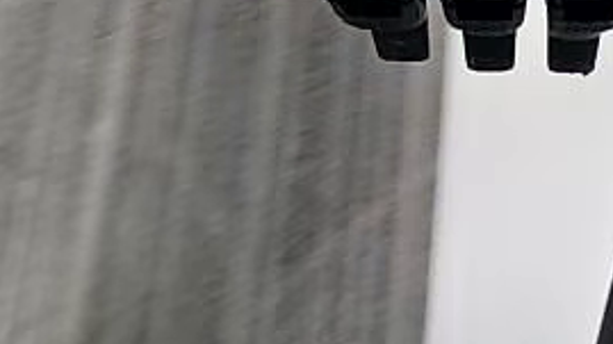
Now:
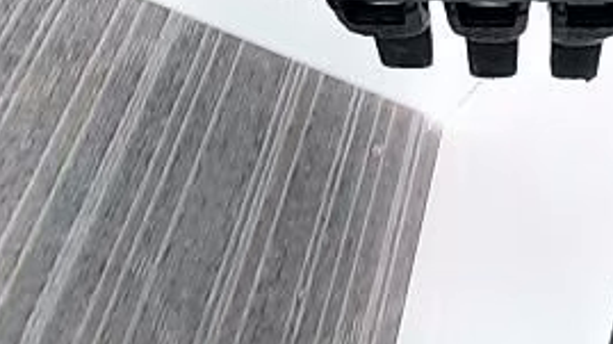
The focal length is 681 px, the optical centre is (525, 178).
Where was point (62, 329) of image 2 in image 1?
[114, 222]
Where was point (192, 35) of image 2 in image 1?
out of view
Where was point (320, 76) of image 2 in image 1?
out of view
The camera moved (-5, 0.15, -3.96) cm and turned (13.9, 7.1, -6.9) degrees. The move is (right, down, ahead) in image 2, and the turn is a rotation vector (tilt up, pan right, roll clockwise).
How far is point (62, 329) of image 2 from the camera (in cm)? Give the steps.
Same point in image 1: (114, 222)
Lens distortion: small
Without the rotation = (114, 222) rotated by (-13.9, -7.1, 6.9) degrees = (-45, 343)
Shift in x = -45 - 62 = -107 px
Pixels from centre = -45 - 525 = -570 px
Depth = (focal length × move right - pixels from centre × move ahead) / shift = (681 × (-5) - (-570) × (-3.96)) / (-107) = (-3405 - 2257.2) / (-107) = -5662.2 / (-107) = 52.9 cm
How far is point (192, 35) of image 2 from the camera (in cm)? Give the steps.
Same point in image 1: out of view, so can't triangulate
Depth by eye ≈ 65.2 cm
